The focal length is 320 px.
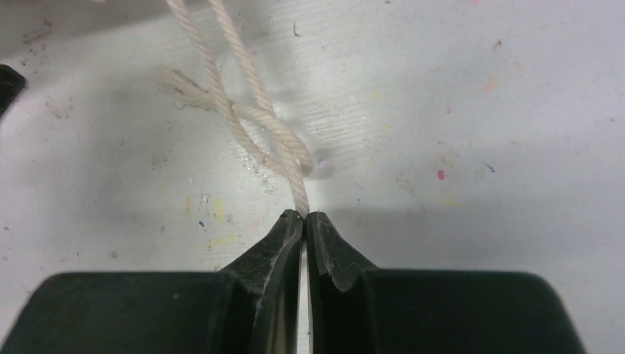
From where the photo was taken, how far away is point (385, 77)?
18.0 centimetres

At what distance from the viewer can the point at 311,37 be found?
187 millimetres

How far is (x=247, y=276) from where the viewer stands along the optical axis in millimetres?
73

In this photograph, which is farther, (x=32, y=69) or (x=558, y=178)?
(x=32, y=69)

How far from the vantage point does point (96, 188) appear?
0.221 m

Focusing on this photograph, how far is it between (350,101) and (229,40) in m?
0.085

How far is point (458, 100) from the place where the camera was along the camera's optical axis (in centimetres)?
17.3

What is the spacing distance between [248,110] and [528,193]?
16.2 centimetres

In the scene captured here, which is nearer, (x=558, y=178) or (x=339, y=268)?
(x=339, y=268)

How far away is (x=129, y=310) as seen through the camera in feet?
0.103

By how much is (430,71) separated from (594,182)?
0.102 m

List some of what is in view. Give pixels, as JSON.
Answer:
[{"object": "white cord", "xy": [250, 122]}]

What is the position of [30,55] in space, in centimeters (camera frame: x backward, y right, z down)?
(-22.6, -20.0, -8.6)

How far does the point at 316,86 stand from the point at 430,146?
73 millimetres

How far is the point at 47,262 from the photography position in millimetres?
232

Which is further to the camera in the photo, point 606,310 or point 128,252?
point 128,252

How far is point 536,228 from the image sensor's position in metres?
0.169

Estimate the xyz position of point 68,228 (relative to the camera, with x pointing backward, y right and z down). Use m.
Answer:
(-0.227, -0.173, 0.038)
